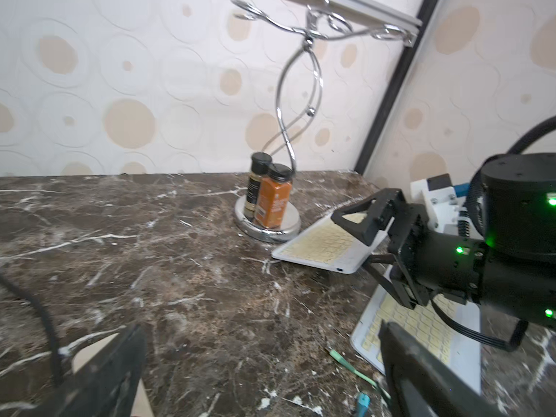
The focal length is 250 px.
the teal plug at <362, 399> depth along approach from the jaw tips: 0.09 m.
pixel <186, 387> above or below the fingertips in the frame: Below.
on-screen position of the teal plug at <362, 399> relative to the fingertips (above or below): Below.
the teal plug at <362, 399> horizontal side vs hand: Right.
